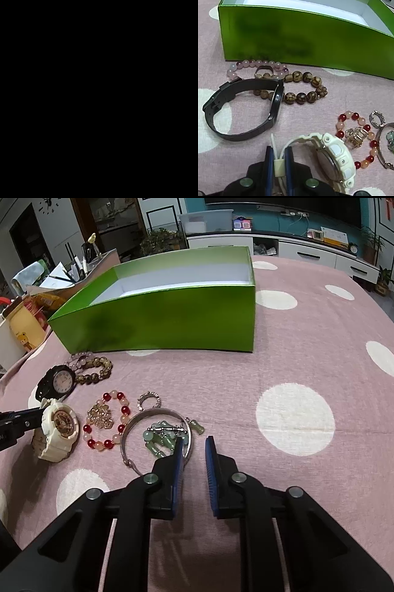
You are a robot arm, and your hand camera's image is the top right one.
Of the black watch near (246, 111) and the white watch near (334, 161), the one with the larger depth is the black watch.
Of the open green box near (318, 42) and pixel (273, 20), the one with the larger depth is the open green box near (318, 42).
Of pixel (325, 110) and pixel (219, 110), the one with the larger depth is pixel (325, 110).
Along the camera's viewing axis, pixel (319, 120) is 0.16 meters out.
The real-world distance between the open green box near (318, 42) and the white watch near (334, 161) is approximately 0.12 meters.
